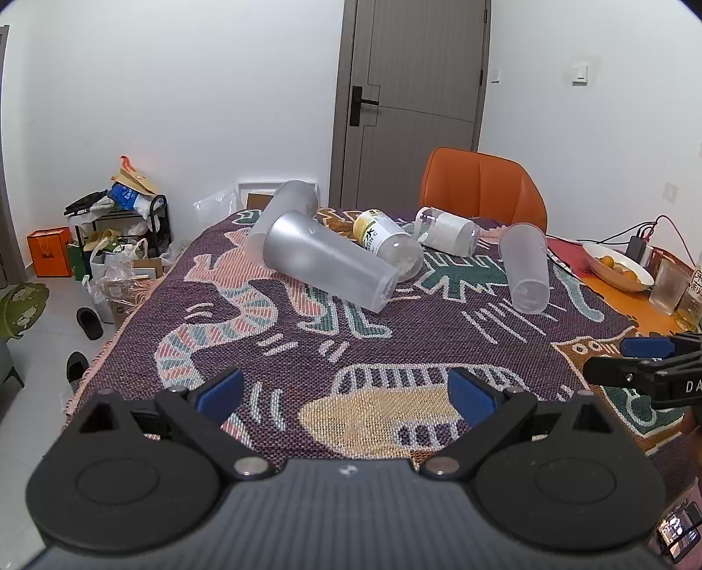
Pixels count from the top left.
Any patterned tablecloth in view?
yes
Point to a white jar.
x=448, y=230
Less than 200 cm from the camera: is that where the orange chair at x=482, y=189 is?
yes
